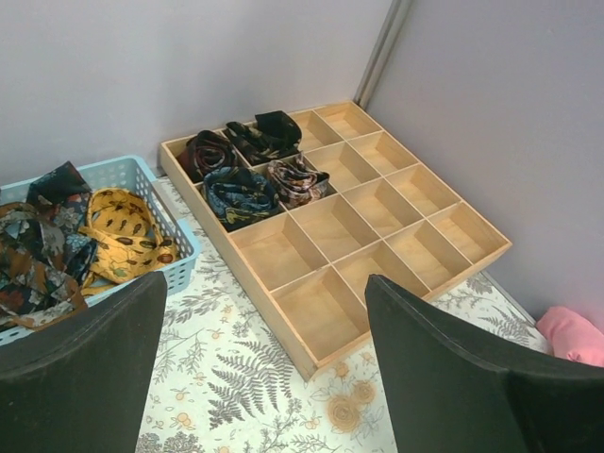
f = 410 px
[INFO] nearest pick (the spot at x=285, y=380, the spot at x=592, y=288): The spot at x=285, y=380.
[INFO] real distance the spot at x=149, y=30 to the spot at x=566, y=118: 61.6 cm.
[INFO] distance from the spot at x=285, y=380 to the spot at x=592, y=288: 51.1 cm.
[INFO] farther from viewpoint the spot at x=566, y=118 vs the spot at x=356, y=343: The spot at x=566, y=118.
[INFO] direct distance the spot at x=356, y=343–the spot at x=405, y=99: 53.5 cm.
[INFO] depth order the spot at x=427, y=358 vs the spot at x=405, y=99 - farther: The spot at x=405, y=99.
